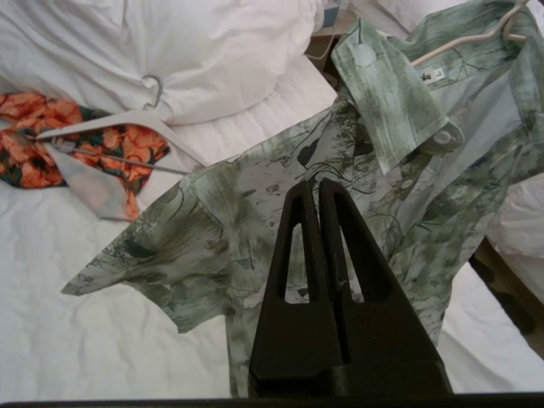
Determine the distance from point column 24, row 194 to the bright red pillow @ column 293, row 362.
Bright red pillow not found
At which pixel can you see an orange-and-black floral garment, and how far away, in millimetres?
column 34, row 148, 862 mm
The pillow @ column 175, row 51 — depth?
928 mm
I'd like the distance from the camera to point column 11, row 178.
823 mm
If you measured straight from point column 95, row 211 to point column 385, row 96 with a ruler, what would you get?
777 mm
